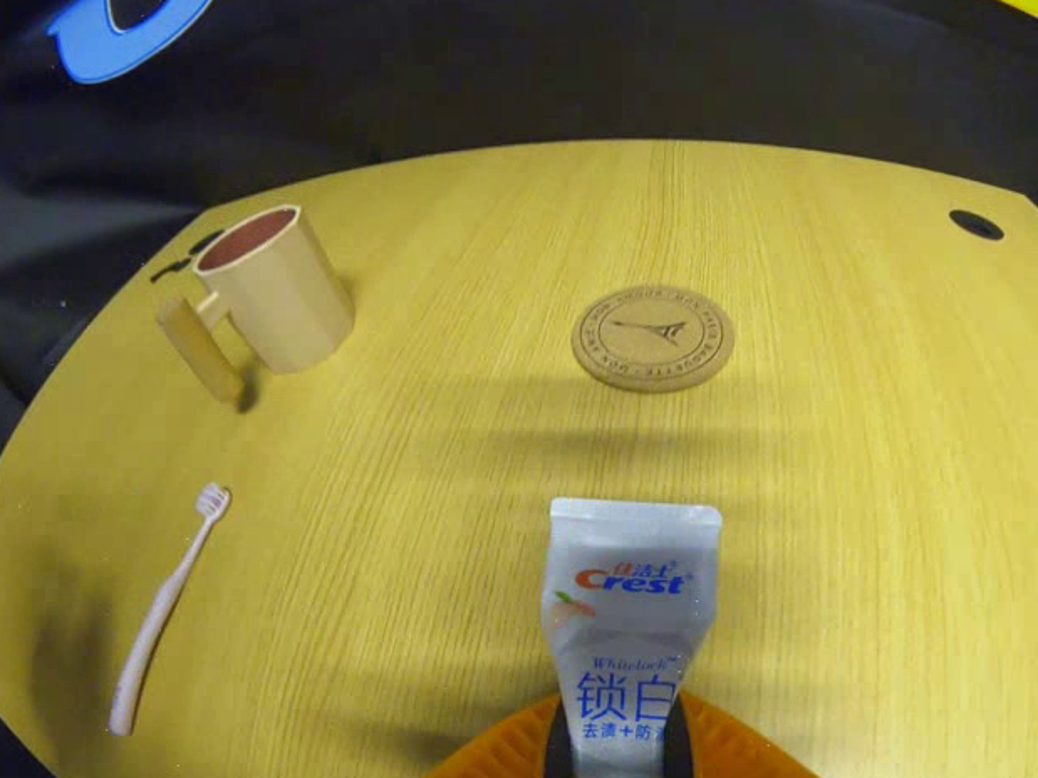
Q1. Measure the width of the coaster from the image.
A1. ~94mm

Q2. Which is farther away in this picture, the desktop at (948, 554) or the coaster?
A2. the coaster

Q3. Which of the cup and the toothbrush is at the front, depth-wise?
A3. the toothbrush

